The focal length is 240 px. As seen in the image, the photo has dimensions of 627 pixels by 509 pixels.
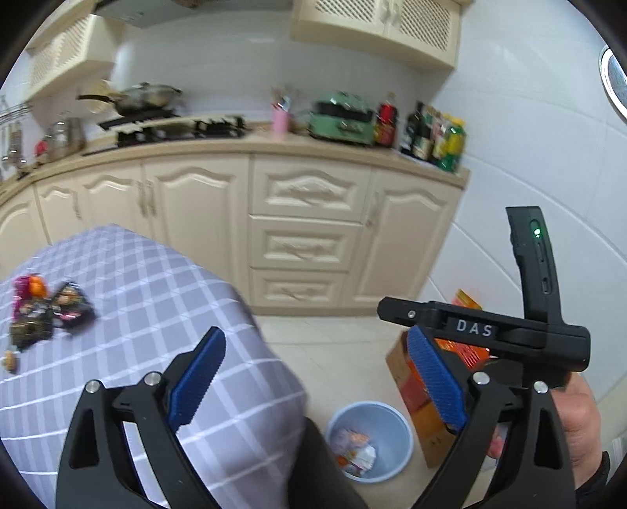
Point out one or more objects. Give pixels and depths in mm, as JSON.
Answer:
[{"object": "bin", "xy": [374, 436], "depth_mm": 633}, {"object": "table", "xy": [157, 313], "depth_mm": 202}]

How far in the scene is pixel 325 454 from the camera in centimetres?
27.4

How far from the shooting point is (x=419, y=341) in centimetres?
9.9

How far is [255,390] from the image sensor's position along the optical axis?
0.535 ft

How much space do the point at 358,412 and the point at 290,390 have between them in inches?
21.09

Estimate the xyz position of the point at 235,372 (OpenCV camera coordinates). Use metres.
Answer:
(-0.063, 0.088, 0.172)

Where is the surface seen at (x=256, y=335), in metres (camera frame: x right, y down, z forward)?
(-0.055, 0.068, 0.214)

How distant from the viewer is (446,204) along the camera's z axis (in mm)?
857

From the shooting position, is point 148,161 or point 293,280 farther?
point 293,280

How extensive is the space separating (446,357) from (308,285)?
3.112 ft

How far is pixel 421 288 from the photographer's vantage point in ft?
3.687

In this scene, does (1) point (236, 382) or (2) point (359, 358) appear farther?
(2) point (359, 358)

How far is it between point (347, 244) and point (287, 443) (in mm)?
820

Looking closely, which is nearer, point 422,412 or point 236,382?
point 236,382

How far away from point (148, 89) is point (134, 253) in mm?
943

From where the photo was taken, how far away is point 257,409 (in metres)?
0.150

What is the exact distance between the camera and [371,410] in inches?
23.33

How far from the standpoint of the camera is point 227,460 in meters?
0.112
